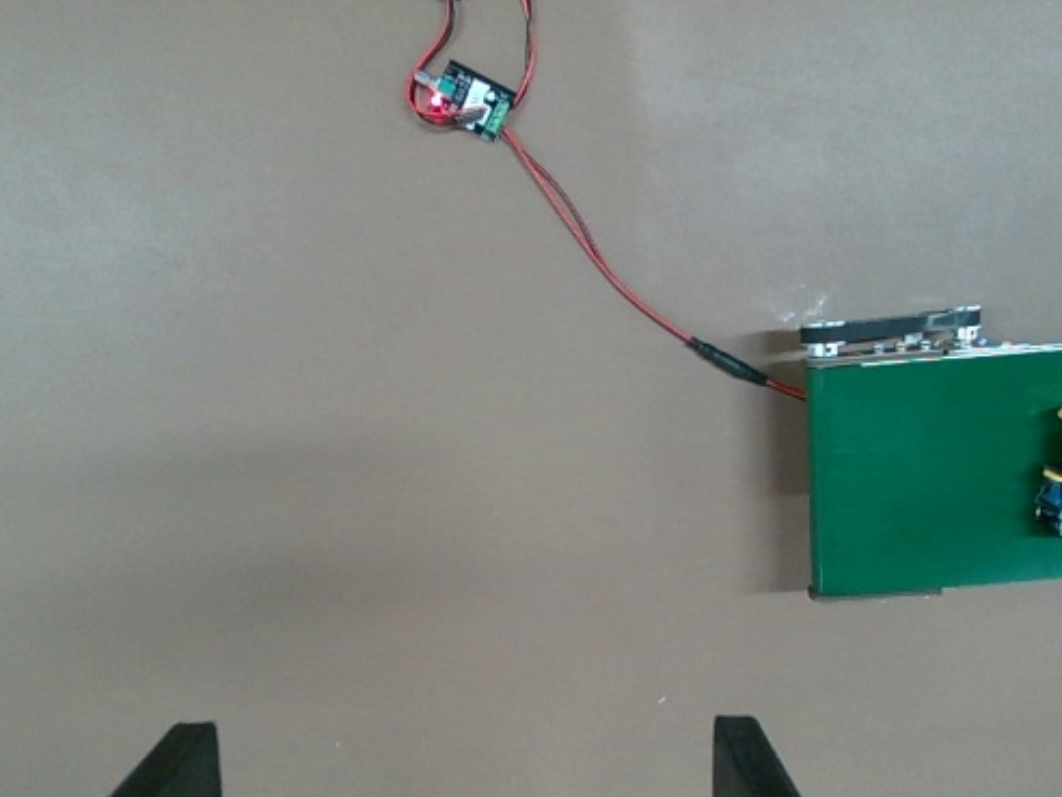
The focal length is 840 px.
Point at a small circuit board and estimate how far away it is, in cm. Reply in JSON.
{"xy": [467, 93], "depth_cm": 54.4}
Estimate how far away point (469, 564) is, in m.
0.611
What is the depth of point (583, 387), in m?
0.586
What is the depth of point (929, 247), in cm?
56.3
